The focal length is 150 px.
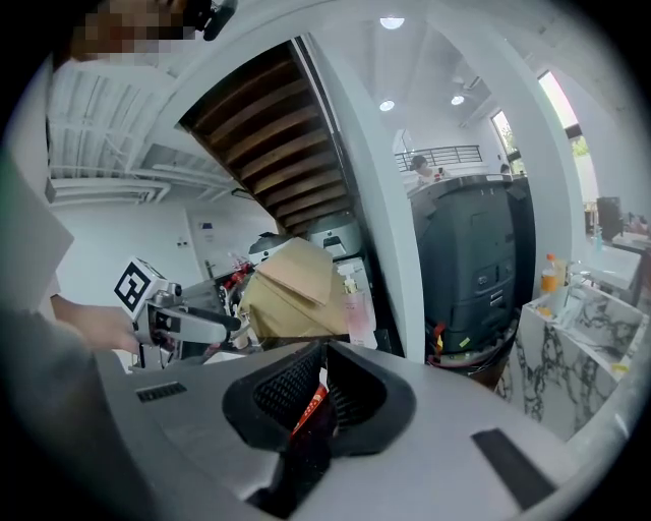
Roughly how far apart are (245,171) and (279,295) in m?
1.844

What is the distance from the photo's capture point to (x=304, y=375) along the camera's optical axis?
8.1 centimetres

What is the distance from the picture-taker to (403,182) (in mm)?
544

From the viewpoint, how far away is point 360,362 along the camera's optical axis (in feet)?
0.235

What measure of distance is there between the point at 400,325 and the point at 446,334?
28.0cm

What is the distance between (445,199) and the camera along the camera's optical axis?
56.7cm

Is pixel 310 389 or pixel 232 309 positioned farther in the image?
pixel 232 309

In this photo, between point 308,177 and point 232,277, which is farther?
point 308,177

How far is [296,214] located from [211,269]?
70.83 inches

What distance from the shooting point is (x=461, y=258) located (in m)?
0.594

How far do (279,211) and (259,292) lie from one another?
6.852 ft

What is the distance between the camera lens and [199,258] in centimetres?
215.2

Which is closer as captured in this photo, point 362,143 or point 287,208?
point 362,143

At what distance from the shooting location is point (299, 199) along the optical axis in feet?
7.246

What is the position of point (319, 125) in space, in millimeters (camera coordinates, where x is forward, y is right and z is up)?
(1286, -64, 1439)

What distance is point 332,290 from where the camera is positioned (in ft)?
2.232

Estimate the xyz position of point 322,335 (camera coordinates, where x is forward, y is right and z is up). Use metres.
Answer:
(0.541, -0.012, -0.270)
